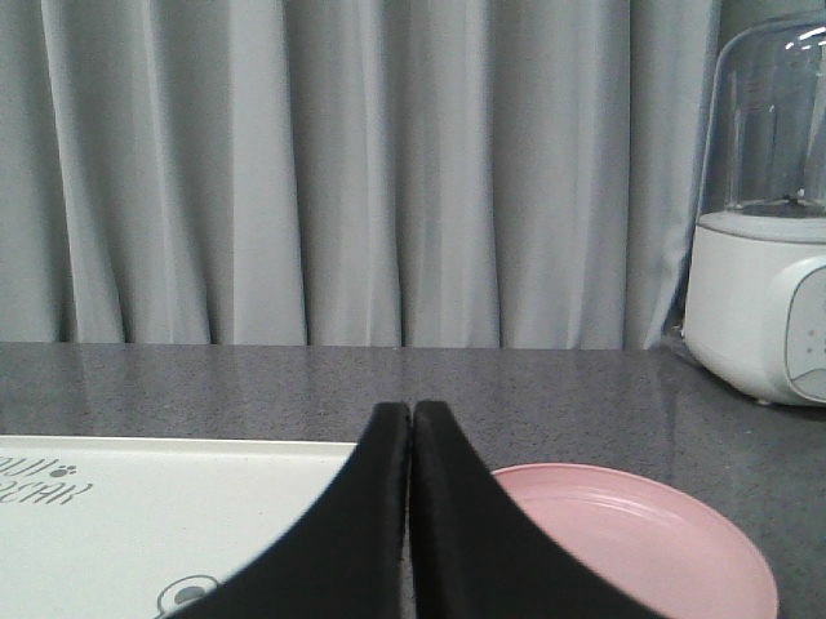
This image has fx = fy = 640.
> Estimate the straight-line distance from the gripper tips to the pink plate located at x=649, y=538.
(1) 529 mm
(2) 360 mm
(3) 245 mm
2
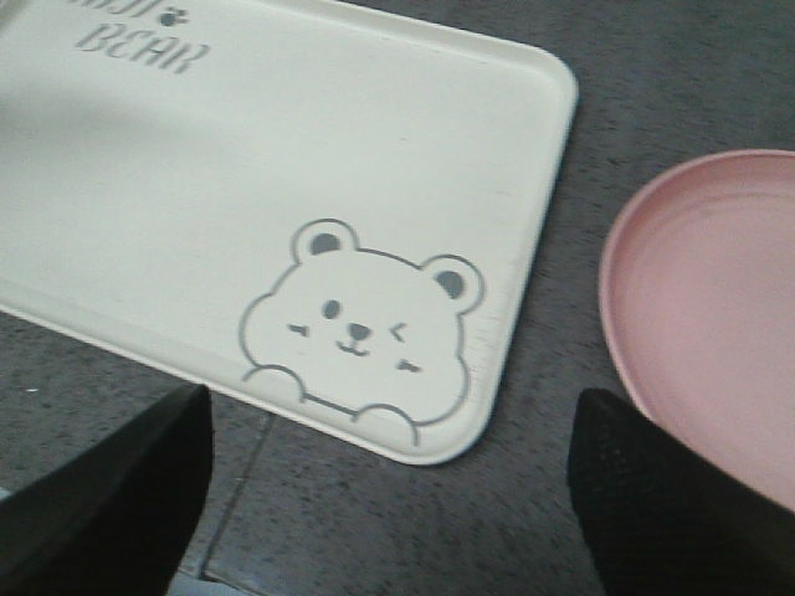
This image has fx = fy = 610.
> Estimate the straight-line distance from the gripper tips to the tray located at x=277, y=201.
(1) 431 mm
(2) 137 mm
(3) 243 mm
3
